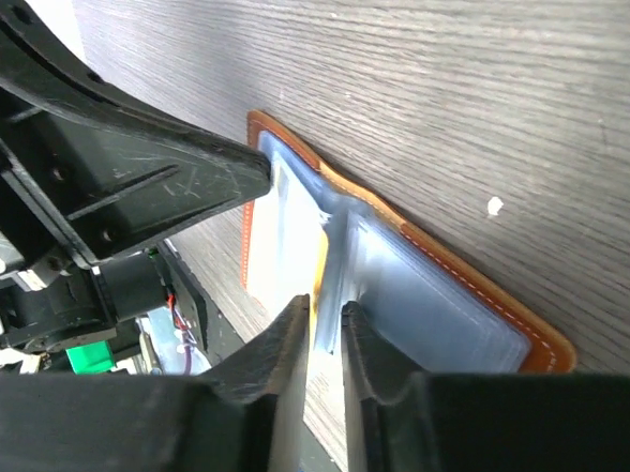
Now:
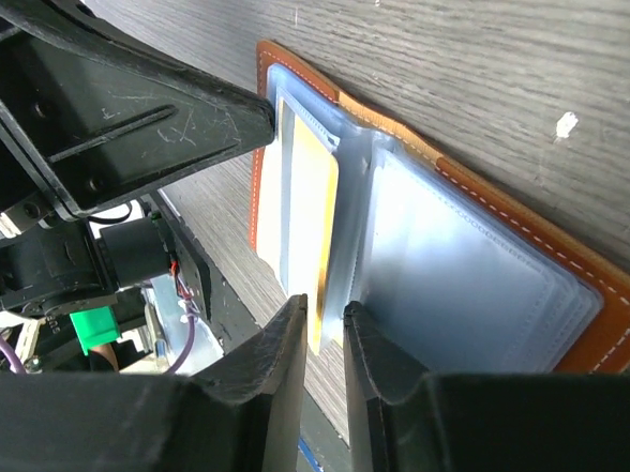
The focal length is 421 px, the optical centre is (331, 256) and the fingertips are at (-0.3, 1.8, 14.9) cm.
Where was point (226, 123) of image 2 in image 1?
[227, 178]
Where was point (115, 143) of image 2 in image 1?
[126, 199]
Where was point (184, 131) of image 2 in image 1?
[189, 186]
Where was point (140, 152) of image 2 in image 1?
[149, 205]
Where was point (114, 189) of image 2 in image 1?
[125, 239]
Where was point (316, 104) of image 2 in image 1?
[301, 170]
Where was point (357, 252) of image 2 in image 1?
[339, 296]
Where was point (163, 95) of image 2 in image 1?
[169, 156]
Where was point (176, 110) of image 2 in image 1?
[181, 169]
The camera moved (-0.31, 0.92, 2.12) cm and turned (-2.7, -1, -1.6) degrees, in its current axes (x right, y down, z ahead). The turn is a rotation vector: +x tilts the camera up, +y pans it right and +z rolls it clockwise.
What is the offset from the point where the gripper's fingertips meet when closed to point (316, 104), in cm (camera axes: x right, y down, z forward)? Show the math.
In image 1: (301, 170)
Lens distortion: small
With the camera's turn undone = (301, 170) rotated by (2.7, 1, 1.6) degrees = (311, 149)
Disparity in y = 149 - 104 = 45 px
Pixels from centre = 149 - 256 = -107 px
Depth = (focal length * move down - pixels from centre * move ahead) / disparity = (421 * 0.92 - (-107) * 2.12) / 45 = (387.32 - (-226.84)) / 45 = 614.16 / 45 = 13.6 cm
Right of the camera = (x - centre x) * depth / focal length = (316 - 331) * 13.6 / 421 = -0.5 cm
Down from the camera = (y - centre y) * depth / focal length = (104 - 256) * 13.6 / 421 = -4.9 cm
Offset = (right, down, depth) - fingertips = (-0.5, -4.9, 13.6) - (-0.3, 1.8, 14.9) = (-0.2, -6.7, -1.3) cm
Would closing now pinch that exact spot? no
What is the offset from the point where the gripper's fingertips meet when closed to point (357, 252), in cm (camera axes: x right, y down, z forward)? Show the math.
In image 1: (339, 296)
Lens distortion: small
With the camera's turn undone = (339, 296) rotated by (2.7, 1, 1.6) degrees = (345, 276)
Disparity in y = 276 - 252 = 24 px
Pixels from centre = 276 - 256 = 20 px
Depth = (focal length * move down - pixels from centre * move ahead) / disparity = (421 * 0.92 - 20 * 2.12) / 24 = (387.32 - 42.4) / 24 = 344.92 / 24 = 14.4 cm
Right of the camera = (x - centre x) * depth / focal length = (357 - 331) * 14.4 / 421 = 0.9 cm
Down from the camera = (y - centre y) * depth / focal length = (252 - 256) * 14.4 / 421 = -0.1 cm
Offset = (right, down, depth) - fingertips = (0.9, -0.1, 14.4) - (-0.3, 1.8, 14.9) = (1.2, -1.9, -0.5) cm
Would closing now pinch that exact spot? maybe
